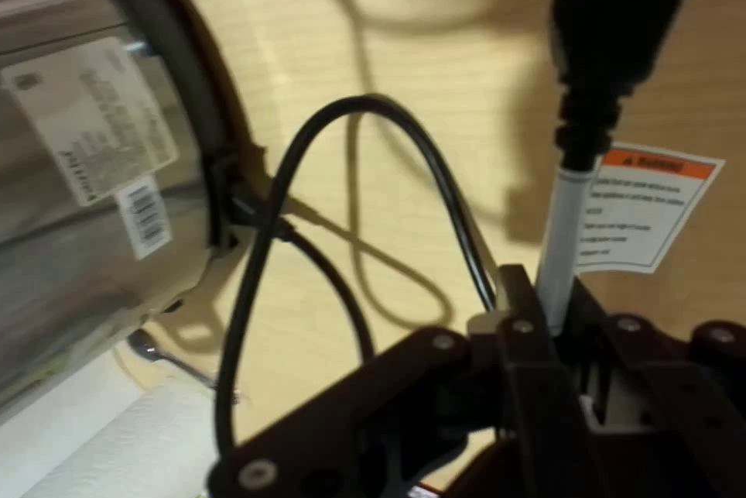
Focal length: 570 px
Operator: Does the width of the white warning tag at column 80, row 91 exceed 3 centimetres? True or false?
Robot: True.
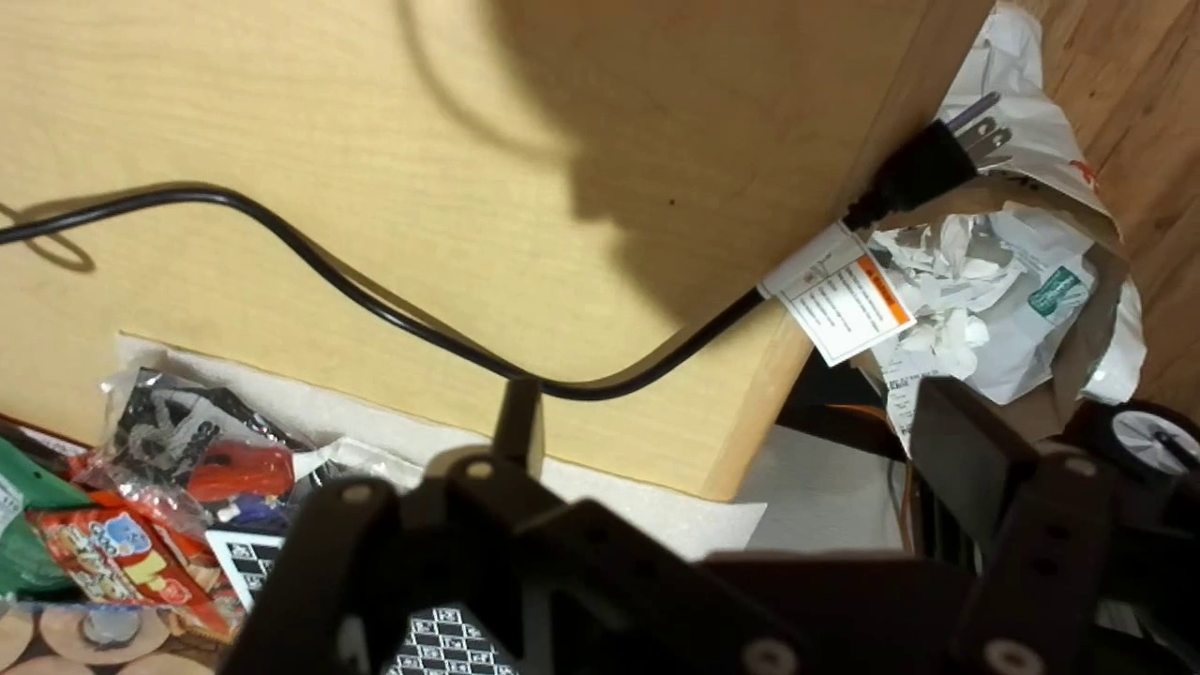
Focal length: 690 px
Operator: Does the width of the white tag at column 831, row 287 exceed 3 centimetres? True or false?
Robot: True.
